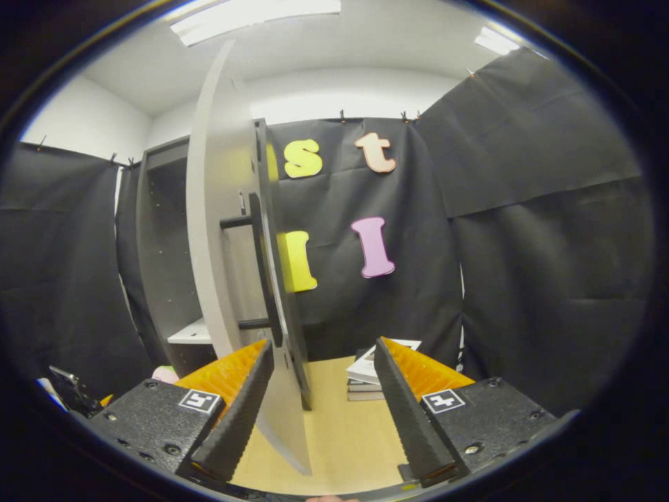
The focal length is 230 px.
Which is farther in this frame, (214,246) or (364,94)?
(364,94)

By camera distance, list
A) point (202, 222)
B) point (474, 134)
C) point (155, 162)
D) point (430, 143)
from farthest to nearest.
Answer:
1. point (430, 143)
2. point (474, 134)
3. point (155, 162)
4. point (202, 222)

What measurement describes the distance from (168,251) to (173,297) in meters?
0.16

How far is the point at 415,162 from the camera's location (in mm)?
1015

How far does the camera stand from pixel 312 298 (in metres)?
0.94

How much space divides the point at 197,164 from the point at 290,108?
4.224 ft

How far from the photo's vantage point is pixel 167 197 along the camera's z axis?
554 millimetres

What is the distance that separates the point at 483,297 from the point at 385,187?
750 mm

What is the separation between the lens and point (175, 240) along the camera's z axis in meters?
0.60

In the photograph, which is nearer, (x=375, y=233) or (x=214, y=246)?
(x=214, y=246)

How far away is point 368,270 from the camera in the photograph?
954 millimetres

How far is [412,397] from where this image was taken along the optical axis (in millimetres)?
72

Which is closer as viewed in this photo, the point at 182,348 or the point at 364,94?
the point at 182,348

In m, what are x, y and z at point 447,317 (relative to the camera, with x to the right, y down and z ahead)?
(0.577, 0.377, 0.985)

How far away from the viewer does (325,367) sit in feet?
2.65

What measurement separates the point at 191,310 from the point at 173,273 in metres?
0.16

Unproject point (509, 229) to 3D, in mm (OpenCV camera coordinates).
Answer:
(705, -102, 693)

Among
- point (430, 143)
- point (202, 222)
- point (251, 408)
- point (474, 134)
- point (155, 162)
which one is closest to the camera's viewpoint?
point (251, 408)

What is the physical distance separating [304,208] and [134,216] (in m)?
0.89

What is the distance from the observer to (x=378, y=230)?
37.99 inches

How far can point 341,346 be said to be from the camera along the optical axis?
94.3cm

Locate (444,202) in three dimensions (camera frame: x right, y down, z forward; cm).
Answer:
(55.1, -27.6, 99.7)

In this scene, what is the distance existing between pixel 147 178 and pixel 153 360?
1.07m
